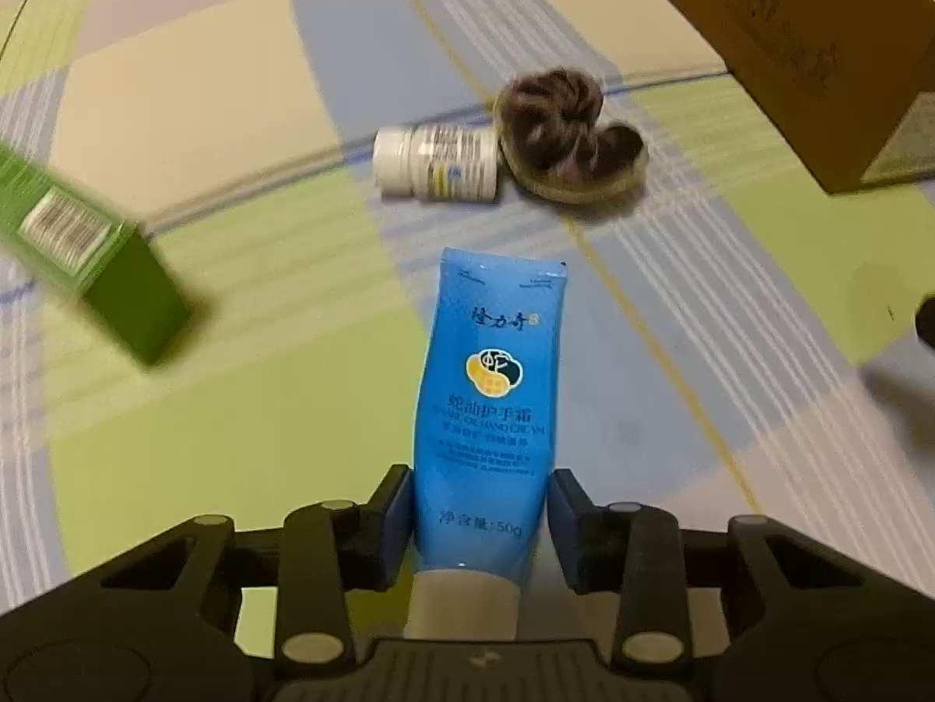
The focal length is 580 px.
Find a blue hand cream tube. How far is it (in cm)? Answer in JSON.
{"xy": [490, 392], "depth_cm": 17.1}
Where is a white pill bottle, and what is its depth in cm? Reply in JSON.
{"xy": [437, 161], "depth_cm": 21.1}
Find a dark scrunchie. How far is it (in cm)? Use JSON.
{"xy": [565, 130], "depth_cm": 20.7}
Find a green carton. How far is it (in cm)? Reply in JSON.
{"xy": [70, 235], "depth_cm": 14.3}
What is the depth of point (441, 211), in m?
0.225
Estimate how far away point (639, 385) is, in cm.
19.5
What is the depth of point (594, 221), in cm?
22.8
